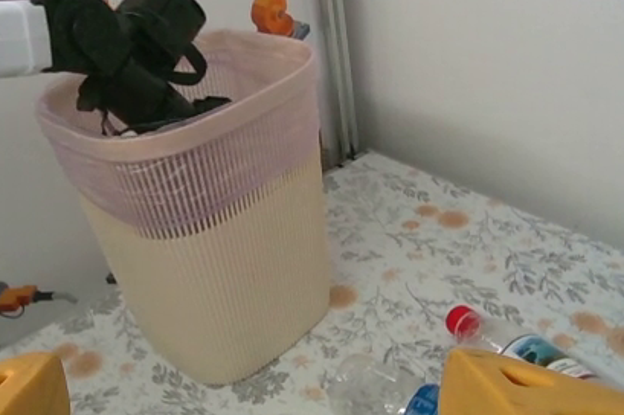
Prompt: Along the tool's pointing axis, how far past the tip is the bin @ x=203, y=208 (m)? Roughly is fine.
Response: 0.37 meters

Prompt: How much left-right adjustment before the fingers are lined up with the bin (m)? Roughly is fine.
Response: left by 0.04 meters

